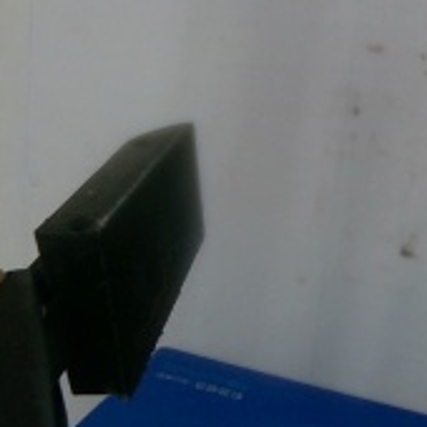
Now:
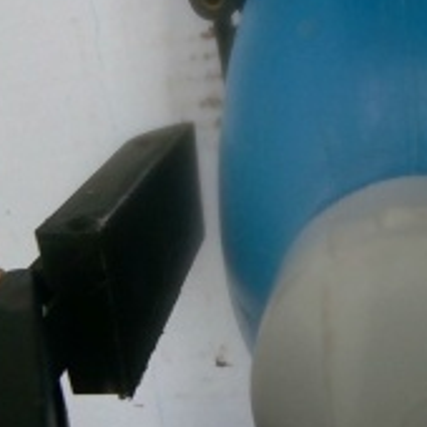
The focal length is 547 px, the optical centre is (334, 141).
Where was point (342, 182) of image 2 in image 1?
out of view
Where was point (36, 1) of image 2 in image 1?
out of view
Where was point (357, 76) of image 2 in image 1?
out of view
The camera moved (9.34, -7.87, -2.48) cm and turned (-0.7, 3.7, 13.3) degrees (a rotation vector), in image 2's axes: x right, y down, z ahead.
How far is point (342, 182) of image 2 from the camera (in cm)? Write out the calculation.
Match in image 1: out of view, so can't triangulate
Depth ≈ 6.5 cm
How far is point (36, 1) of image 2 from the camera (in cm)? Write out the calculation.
Match in image 1: out of view, so can't triangulate
Depth ≈ 27.8 cm
